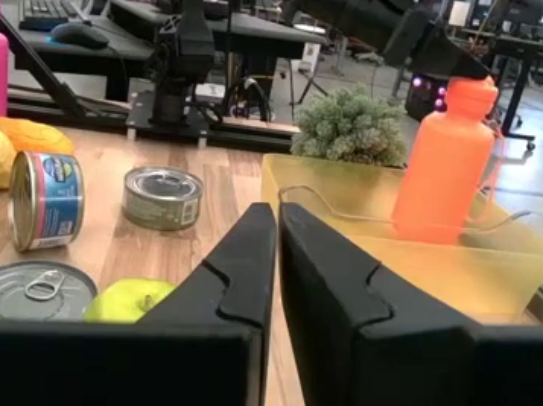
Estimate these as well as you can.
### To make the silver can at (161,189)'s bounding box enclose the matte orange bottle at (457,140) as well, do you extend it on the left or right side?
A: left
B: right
B

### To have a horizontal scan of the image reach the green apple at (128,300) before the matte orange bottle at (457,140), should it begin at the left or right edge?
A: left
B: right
A

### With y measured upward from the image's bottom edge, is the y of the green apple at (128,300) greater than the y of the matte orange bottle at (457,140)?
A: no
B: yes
A

